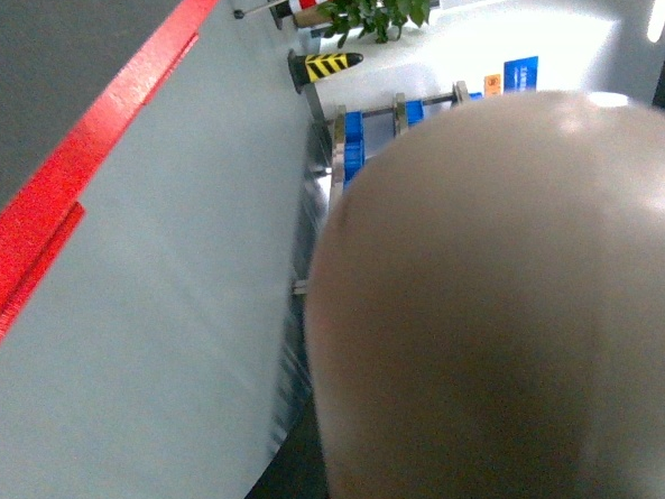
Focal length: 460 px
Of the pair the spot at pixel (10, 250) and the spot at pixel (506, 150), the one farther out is the spot at pixel (10, 250).
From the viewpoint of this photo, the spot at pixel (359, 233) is 77 millimetres away.
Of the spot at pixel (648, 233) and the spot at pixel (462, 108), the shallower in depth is the spot at pixel (648, 233).
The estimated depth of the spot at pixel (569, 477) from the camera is 62 millimetres.
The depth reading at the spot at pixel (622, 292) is 60 millimetres.
